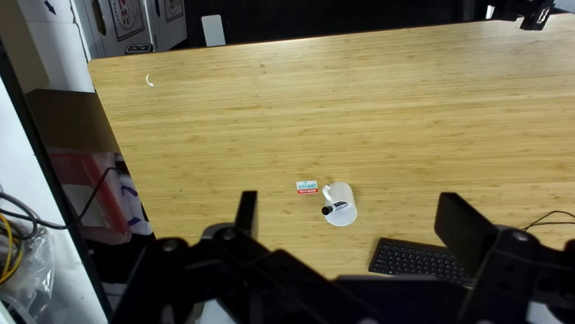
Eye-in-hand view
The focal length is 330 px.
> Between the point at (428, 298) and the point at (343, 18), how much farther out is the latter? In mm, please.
approximately 1210 mm
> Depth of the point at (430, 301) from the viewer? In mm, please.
approximately 87 mm
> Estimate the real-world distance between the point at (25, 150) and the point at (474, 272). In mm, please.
approximately 849 mm
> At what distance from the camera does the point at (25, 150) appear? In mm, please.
approximately 698 mm
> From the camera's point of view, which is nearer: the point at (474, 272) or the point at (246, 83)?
the point at (474, 272)
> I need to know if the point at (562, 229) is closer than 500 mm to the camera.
no
